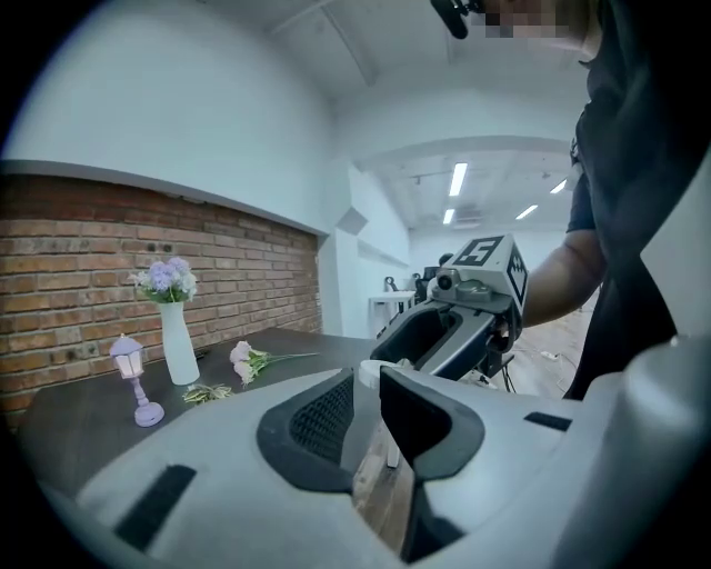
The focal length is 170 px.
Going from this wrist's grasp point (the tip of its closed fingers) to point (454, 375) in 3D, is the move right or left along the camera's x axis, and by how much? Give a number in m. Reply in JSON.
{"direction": "right", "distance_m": 0.067}

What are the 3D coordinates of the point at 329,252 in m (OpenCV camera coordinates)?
(-0.258, -0.270, 1.364)

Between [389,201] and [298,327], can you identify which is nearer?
[298,327]

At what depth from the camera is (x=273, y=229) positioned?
98.2 centimetres

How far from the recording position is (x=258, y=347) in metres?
0.628

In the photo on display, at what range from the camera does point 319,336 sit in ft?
2.574

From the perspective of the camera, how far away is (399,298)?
236.7 centimetres

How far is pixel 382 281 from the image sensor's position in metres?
3.187

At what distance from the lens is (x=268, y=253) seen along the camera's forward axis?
948 millimetres

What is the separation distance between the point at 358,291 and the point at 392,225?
2497 millimetres

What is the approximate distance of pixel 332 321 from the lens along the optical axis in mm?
1387

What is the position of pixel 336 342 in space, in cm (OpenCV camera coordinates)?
(-10.5, 24.9, 69.7)

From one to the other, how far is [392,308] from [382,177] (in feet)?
8.244

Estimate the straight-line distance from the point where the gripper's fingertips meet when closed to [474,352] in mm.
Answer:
89

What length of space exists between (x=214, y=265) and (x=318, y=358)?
658mm

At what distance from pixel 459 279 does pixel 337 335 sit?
4.335 feet

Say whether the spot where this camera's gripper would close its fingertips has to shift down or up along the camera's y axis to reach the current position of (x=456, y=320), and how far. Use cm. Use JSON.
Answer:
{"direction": "up", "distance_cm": 1.9}

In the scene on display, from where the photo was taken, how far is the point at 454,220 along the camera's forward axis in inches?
171.51

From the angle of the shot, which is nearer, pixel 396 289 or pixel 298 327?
pixel 298 327

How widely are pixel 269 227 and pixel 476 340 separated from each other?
1144 mm

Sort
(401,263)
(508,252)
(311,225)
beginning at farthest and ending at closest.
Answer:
(401,263)
(311,225)
(508,252)

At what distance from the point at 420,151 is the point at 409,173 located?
178.8 centimetres

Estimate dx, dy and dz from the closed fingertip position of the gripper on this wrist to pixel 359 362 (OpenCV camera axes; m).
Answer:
(-0.011, 0.197, 0.402)

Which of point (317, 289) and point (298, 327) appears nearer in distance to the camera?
point (298, 327)

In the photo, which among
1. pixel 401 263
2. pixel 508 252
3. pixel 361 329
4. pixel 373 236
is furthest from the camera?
pixel 401 263

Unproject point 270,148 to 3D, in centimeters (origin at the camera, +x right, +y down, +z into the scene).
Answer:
(-52.9, -80.7, 75.4)

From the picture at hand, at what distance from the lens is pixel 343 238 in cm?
145.8
